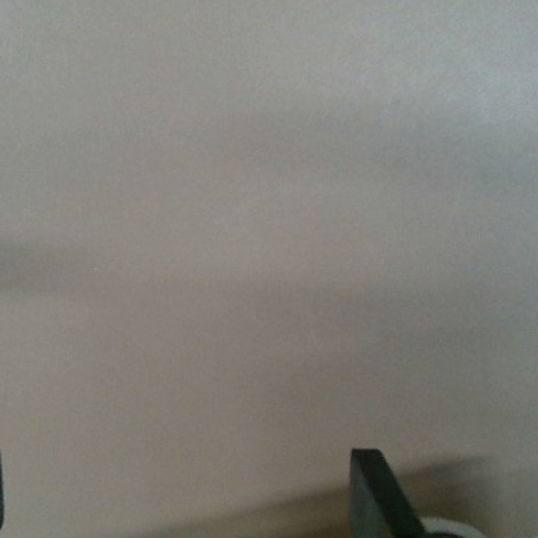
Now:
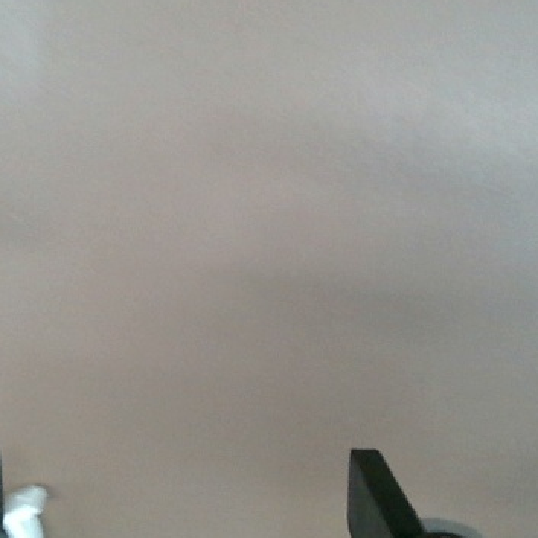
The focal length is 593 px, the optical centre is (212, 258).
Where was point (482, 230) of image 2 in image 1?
[339, 105]
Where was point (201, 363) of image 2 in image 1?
out of view
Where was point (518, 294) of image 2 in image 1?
[399, 190]
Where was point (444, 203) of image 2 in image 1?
[283, 70]
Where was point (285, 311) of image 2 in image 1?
[93, 229]
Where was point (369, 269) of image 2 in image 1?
[195, 165]
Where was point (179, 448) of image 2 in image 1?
out of view
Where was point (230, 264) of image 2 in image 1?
[9, 170]
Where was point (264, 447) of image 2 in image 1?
[95, 407]
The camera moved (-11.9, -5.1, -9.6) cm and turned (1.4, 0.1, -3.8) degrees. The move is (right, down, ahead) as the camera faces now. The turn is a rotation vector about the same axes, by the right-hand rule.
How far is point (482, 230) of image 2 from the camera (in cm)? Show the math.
Match in image 1: (339, 105)
Lens distortion: small
With the camera's turn undone = (339, 105) rotated by (-1.4, -0.1, 3.8) degrees = (347, 129)
Disparity in x = 347 − 482 = -135 px
Pixels from centre = 347 − 212 = 135 px
Depth = (focal length × move right − pixels from centre × move ahead) / disparity = (593 × (-11.9) − 135 × (-9.6)) / (-135) = (-7056.7 − (-1296)) / (-135) = -5760.7 / (-135) = 42.7 cm
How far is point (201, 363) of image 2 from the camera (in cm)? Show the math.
Match in image 1: out of view, so can't triangulate
Depth ≈ 43.2 cm
